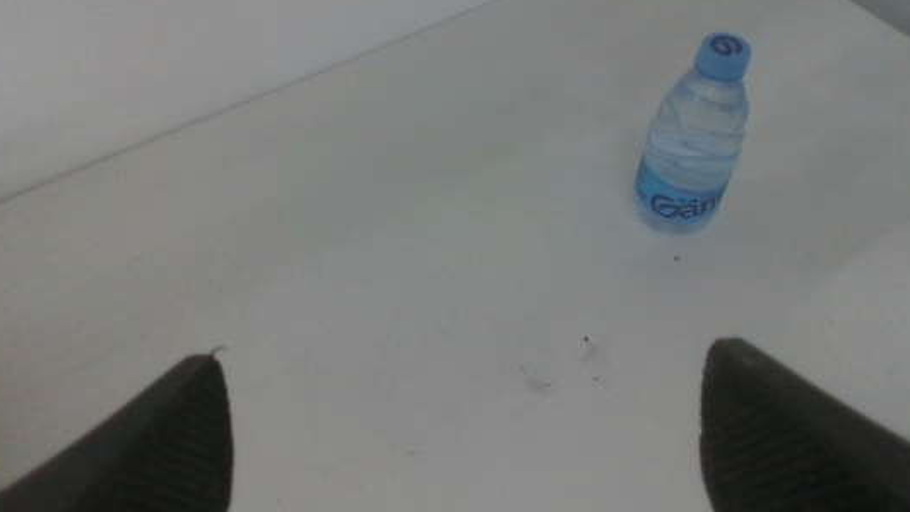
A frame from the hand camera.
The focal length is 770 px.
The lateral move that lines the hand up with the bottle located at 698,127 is 6.5 inches to the right.
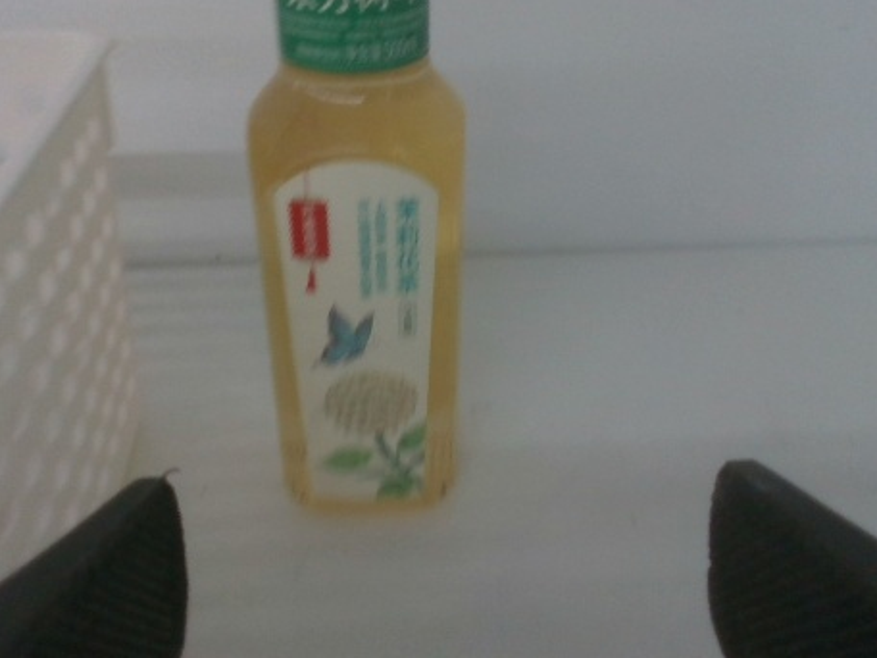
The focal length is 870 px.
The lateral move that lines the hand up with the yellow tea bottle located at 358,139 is 0.7 inches to the left.
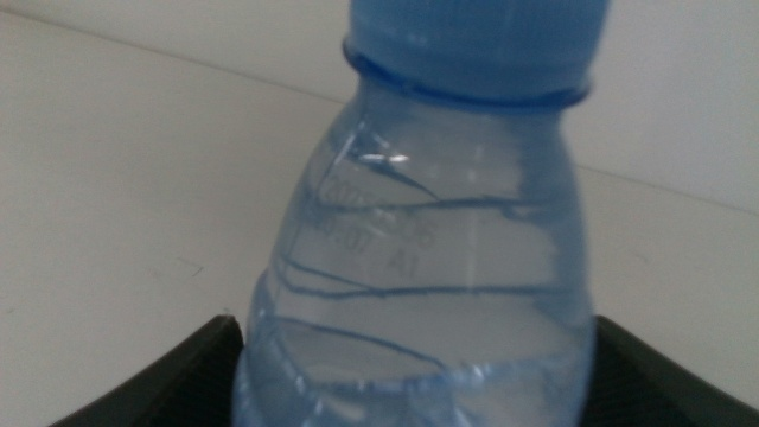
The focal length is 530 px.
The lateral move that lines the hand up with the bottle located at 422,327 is 0.5 inches to the right.
